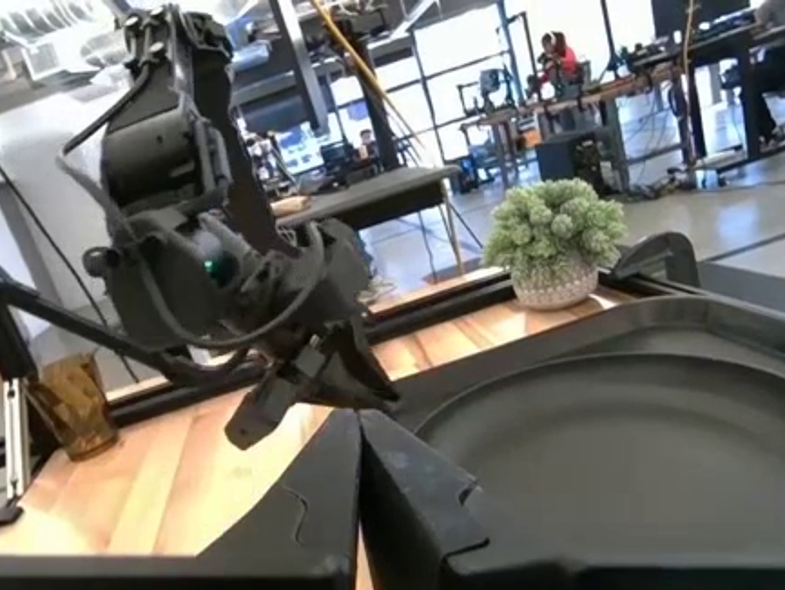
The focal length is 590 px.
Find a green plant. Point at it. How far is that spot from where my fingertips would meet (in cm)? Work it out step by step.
Where the fingertips would meet: at (363, 430), depth: about 10.9 cm
Green plant: at (557, 224), depth: about 62.8 cm
Forward = object depth - fingertip depth = 62.8 - 10.9 = 51.9 cm
Right of the fingertips: about 25.8 cm
Down from the fingertips: about -13.1 cm
Distance = sqrt(forward^2 + right^2 + down^2) = sqrt(51.9^2 + 25.8^2 + (-13.1)^2) = 59.4 cm
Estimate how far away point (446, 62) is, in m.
4.69
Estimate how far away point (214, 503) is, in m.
0.52
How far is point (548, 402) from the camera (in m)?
0.49
